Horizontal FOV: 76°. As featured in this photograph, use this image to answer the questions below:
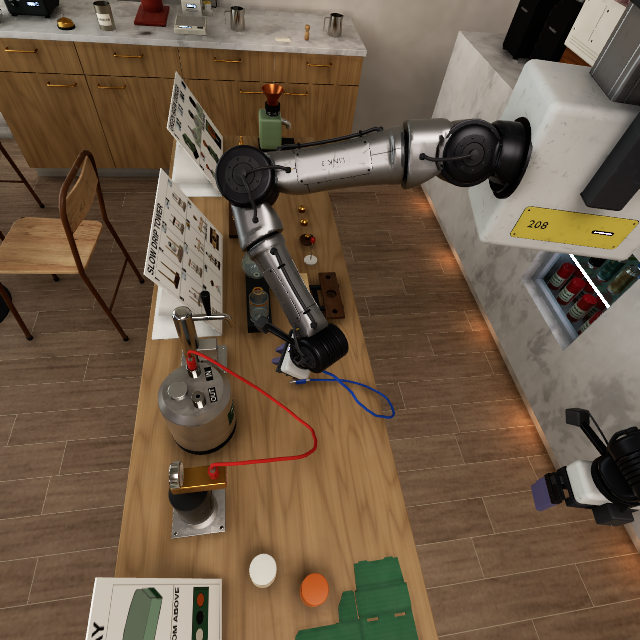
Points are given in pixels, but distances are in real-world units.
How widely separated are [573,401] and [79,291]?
8.042 ft

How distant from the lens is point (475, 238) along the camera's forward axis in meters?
2.317

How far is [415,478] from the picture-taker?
176.9 centimetres

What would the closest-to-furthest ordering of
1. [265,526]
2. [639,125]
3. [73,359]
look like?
[639,125]
[265,526]
[73,359]

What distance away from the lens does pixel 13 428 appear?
173.3cm

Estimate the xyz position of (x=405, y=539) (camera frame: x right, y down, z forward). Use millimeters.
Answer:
(187, 481, 891)

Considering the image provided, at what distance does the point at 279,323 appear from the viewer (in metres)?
1.211

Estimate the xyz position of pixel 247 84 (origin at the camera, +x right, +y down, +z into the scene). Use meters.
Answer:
(-0.431, -1.401, 2.417)

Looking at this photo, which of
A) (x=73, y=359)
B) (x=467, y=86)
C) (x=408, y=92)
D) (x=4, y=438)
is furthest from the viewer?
(x=408, y=92)

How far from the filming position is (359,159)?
0.680 meters

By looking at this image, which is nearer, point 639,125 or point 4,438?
point 639,125

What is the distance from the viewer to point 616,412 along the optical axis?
146.6cm

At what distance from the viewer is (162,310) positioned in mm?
1165

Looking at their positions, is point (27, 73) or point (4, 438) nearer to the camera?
point (4, 438)

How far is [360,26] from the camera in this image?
2738 millimetres

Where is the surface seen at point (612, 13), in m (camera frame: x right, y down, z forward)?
(1.104, -1.157, 1.534)

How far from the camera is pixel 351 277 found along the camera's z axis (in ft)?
8.081

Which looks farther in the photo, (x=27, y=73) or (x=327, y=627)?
(x=27, y=73)

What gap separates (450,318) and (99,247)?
210.5 centimetres

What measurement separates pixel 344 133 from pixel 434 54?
958mm

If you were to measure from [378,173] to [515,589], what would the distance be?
1.673m

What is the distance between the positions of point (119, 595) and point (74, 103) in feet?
8.799

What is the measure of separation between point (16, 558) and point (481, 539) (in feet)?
5.758
